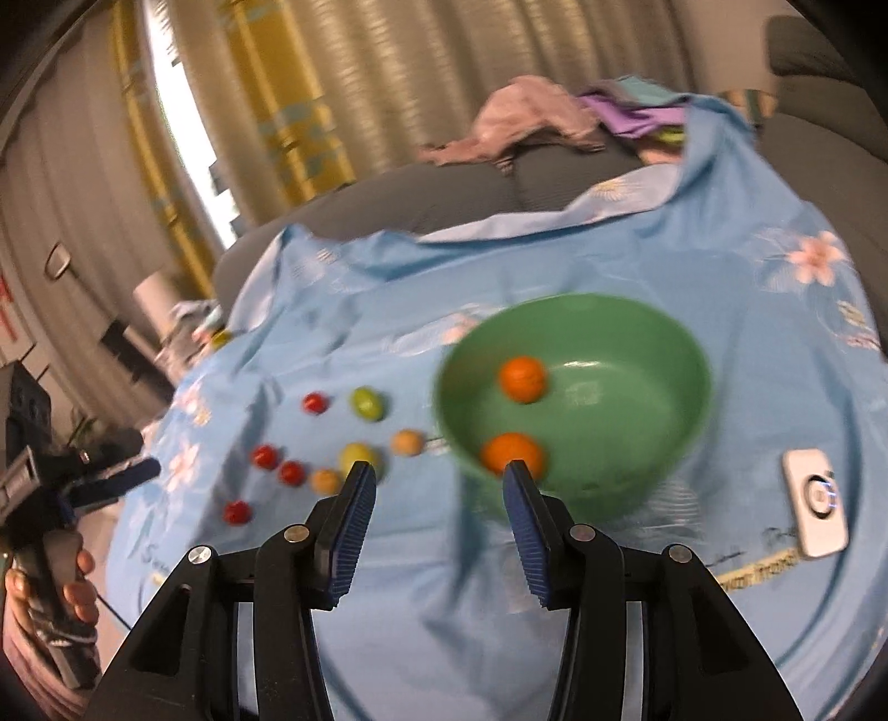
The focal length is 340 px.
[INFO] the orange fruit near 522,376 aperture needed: 44mm
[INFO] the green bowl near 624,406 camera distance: 266mm
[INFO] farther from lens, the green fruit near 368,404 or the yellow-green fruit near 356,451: The green fruit
